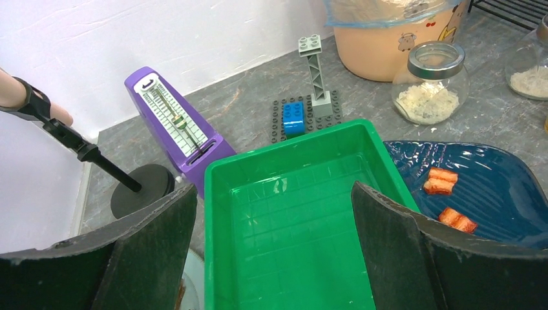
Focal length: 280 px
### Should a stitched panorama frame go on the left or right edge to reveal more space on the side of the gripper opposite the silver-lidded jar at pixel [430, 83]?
left

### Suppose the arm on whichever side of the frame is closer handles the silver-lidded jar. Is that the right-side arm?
yes

